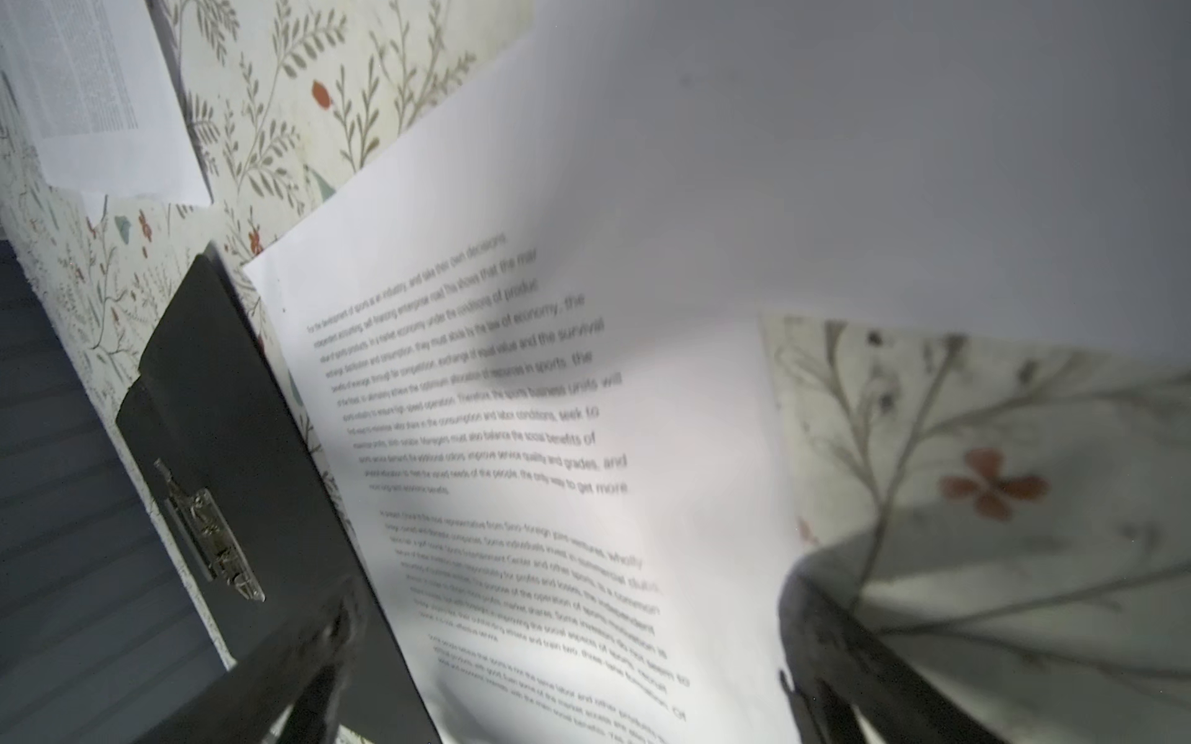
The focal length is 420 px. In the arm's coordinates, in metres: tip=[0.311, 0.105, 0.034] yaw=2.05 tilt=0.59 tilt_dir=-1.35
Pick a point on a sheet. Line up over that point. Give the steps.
Sheet: pixel (84, 63)
Spot straight below the gripper: (623, 529)
Offset right in the picture ≈ -0.334 m
Offset up in the picture ≈ 0.152 m
Picture right, in the arm's axes = (cos(yaw), sin(yaw)) = (cos(2.05), sin(2.05)) = (-0.461, 0.887)
Picture up, in the arm's axes = (-sin(yaw), cos(yaw)) = (-0.887, -0.461)
Move = offset right * picture right + offset up * picture up = -0.334 * (-0.461, 0.887) + 0.152 * (-0.887, -0.461) = (0.019, -0.366) m
Target = tip + move = (0.311, 0.105) + (0.019, -0.366) = (0.330, -0.261) m
Distance to move = sqrt(0.019^2 + (-0.366)^2) = 0.366 m
Lined up already (within 0.02 m)? 0.366 >= 0.02, so no
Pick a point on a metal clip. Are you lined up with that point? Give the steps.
Metal clip: pixel (196, 513)
Spot straight below the gripper: (623, 529)
Offset right in the picture ≈ -0.383 m
Offset up in the picture ≈ -0.145 m, ignoring height (the point only appears above the landing spot because of the viewpoint)
Picture right, in the arm's axes = (cos(yaw), sin(yaw)) = (cos(2.05), sin(2.05)) = (-0.461, 0.887)
Picture up, in the arm's axes = (-sin(yaw), cos(yaw)) = (-0.887, -0.461)
Move = offset right * picture right + offset up * picture up = -0.383 * (-0.461, 0.887) + (-0.145) * (-0.887, -0.461) = (0.305, -0.273) m
Target = tip + move = (0.311, 0.105) + (0.305, -0.273) = (0.616, -0.168) m
Distance to move = sqrt(0.305^2 + (-0.273)^2) = 0.409 m
Lined up (within 0.02 m)? 0.409 >= 0.02, so no
